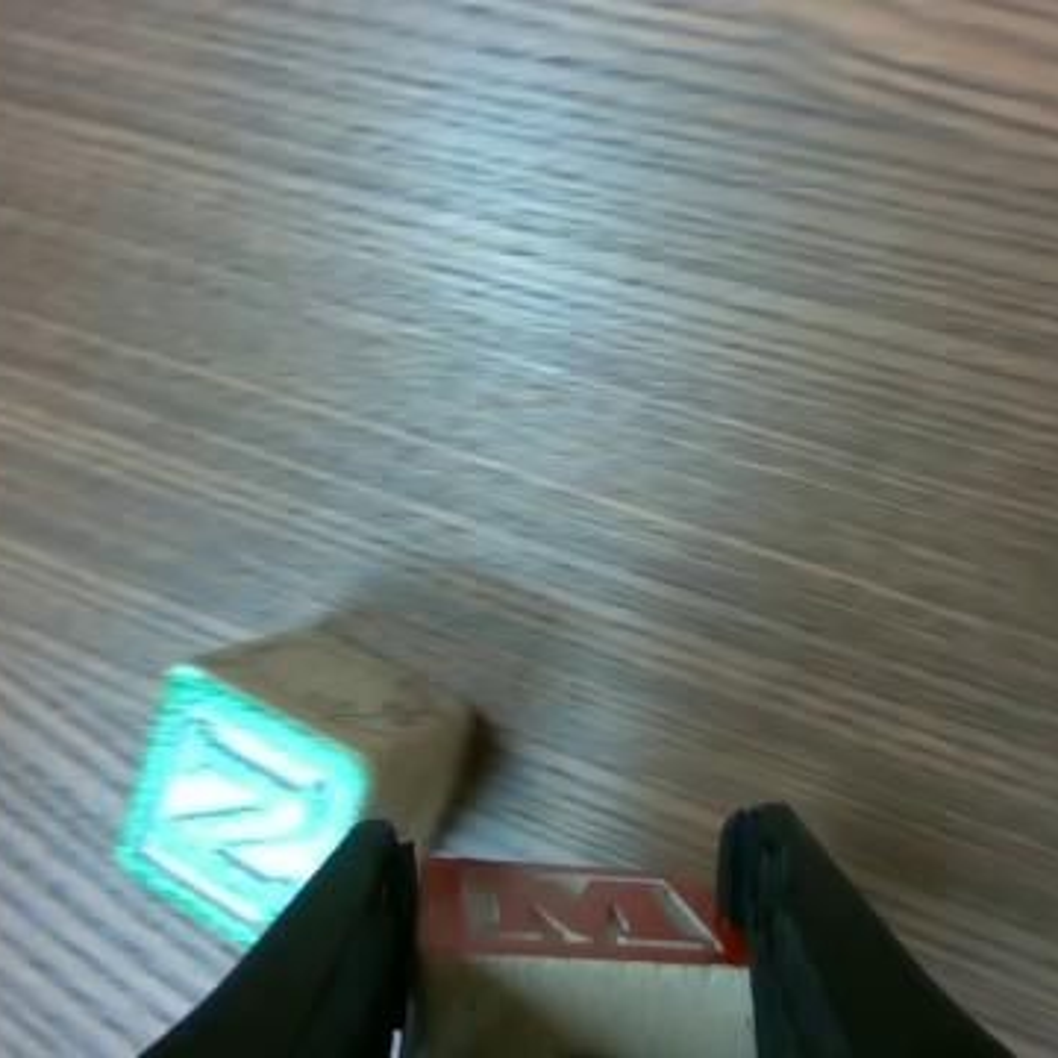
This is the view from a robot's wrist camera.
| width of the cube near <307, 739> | 39 mm. |
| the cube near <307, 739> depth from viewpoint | 111 mm. |
